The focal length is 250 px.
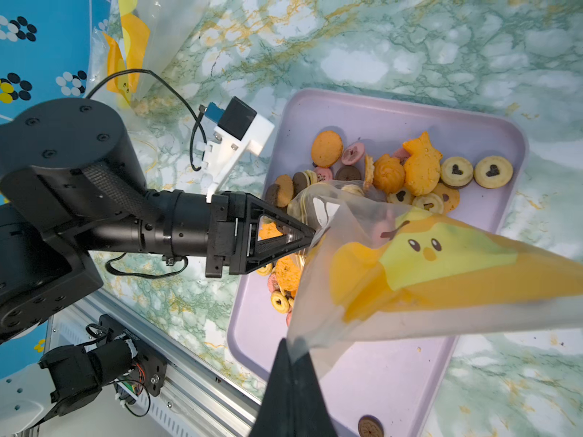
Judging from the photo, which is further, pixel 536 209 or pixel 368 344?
pixel 368 344

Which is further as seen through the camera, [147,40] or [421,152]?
[147,40]

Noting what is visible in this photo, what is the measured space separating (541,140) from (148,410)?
0.661 m

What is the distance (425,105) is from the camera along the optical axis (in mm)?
268

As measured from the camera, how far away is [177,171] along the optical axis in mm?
421

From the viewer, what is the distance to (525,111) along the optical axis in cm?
24.7

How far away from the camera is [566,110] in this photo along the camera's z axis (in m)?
0.236

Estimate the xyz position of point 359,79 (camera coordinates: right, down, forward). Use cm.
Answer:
(8.4, -16.2, 30.5)

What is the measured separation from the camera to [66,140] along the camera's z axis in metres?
0.143

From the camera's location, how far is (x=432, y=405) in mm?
269

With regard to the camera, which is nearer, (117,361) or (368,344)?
(368,344)

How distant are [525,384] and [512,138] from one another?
226mm

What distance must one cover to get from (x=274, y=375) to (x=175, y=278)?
1.340ft

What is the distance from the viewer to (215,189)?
0.240 metres

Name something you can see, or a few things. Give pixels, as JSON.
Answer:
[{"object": "clear plastic ziploc bag", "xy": [413, 272]}]

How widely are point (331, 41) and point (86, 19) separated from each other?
59.2 cm

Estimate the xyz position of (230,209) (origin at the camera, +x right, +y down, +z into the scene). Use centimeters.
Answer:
(-5.3, -0.8, 21.1)

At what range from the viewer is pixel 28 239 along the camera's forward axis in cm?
16.9
